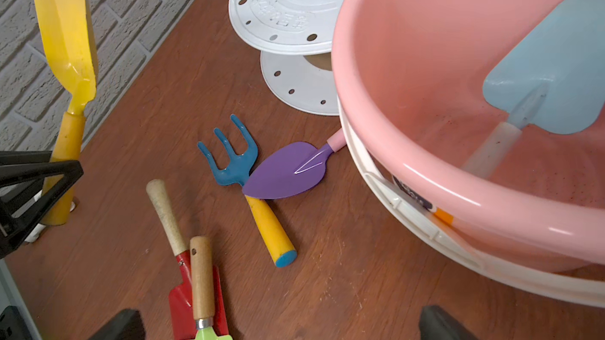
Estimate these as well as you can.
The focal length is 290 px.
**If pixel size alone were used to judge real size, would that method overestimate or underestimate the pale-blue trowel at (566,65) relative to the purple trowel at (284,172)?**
Overestimate

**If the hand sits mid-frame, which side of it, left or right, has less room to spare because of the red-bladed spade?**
Left

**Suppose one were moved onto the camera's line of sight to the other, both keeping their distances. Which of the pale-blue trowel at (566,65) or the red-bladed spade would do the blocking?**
The pale-blue trowel

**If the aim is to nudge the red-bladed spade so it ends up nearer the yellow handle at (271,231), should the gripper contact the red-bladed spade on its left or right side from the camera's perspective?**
Left

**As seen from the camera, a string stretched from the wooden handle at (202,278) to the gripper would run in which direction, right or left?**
Right

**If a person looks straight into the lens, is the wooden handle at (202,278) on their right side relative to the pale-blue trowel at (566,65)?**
Yes

